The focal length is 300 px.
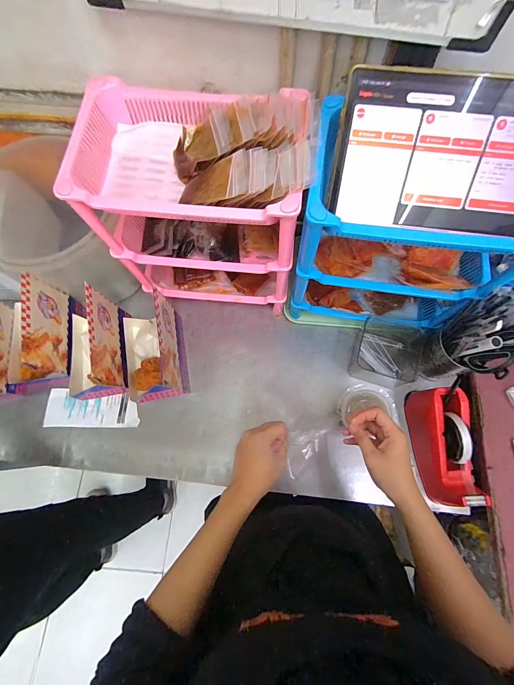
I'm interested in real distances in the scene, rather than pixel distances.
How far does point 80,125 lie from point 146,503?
115.5cm

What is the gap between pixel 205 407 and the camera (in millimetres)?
622

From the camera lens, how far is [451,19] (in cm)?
33.8

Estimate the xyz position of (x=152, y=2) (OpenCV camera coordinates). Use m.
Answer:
(-0.128, -0.416, 0.371)

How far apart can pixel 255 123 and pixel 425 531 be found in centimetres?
54.2

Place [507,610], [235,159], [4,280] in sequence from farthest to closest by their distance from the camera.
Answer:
1. [4,280]
2. [507,610]
3. [235,159]

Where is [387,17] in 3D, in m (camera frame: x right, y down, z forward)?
(0.150, -0.374, 0.344)

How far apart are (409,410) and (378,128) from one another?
49.2cm

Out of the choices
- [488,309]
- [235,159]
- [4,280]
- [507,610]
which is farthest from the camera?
[4,280]

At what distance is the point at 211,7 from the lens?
0.36 meters

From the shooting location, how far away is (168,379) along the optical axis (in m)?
0.51

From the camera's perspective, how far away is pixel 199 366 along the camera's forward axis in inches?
25.62

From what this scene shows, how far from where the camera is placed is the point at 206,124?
0.43 metres

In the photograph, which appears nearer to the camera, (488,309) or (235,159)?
(235,159)

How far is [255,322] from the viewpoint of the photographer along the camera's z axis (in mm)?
682

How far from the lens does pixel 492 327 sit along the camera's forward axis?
42.0cm

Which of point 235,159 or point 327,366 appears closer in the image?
point 235,159

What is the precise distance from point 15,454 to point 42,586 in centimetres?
40.0

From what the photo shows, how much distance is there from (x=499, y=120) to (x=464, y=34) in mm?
113

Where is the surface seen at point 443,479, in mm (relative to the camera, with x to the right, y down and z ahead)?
(326, 240, 523)

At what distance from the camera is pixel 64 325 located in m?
0.62

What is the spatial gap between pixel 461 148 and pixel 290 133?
0.20 meters

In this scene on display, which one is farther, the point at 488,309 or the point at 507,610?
the point at 507,610
